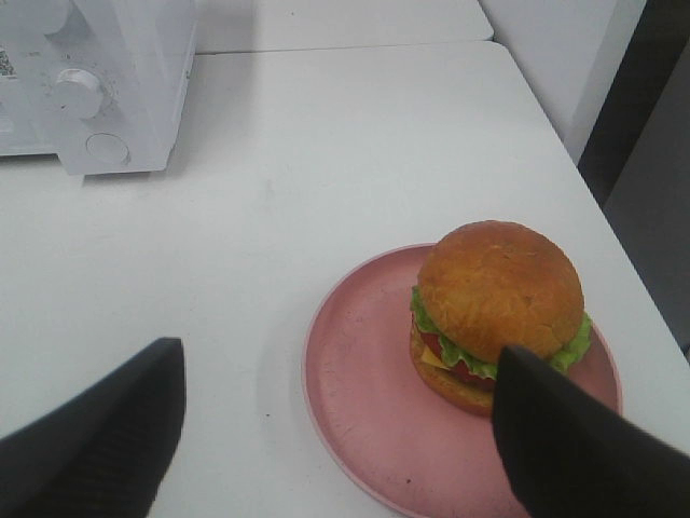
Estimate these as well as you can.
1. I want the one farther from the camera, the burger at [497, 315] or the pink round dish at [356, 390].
The pink round dish, it's more distant.
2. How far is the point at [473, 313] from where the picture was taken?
31 centimeters from the camera.
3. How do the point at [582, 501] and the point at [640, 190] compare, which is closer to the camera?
The nearer one is the point at [582, 501].
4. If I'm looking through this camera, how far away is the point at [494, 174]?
Close to 52 centimeters.
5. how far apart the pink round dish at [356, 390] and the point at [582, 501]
29 centimeters
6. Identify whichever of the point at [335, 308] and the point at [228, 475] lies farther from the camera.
The point at [335, 308] is further away.
